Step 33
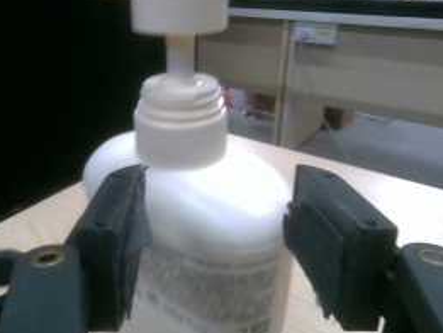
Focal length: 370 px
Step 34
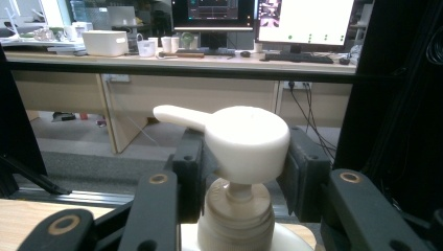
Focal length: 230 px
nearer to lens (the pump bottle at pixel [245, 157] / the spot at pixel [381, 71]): pump bottle at pixel [245, 157]
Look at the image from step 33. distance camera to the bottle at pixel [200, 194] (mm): 137
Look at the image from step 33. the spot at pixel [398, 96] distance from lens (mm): 1529
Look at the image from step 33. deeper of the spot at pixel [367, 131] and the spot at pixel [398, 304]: spot at pixel [367, 131]
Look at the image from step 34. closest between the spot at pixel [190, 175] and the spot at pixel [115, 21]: spot at pixel [190, 175]
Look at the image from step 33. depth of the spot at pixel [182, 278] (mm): 127
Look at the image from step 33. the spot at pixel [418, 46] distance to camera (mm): 1429
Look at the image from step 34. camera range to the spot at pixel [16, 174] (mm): 1308
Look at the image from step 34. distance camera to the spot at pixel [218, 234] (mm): 92
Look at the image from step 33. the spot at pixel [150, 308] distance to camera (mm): 157
